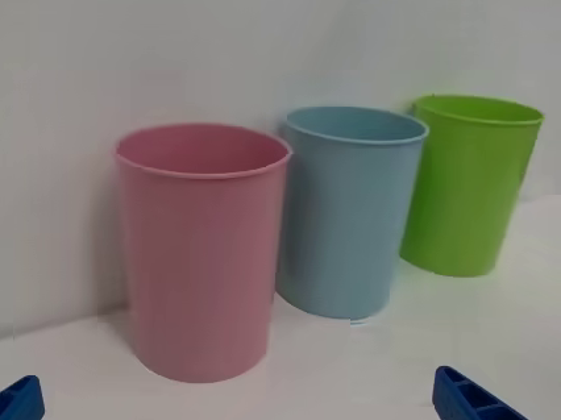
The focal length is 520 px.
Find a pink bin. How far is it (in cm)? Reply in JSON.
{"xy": [202, 228], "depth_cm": 43.9}
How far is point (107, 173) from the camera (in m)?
0.557
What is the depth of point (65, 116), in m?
0.514
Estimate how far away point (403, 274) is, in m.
0.729
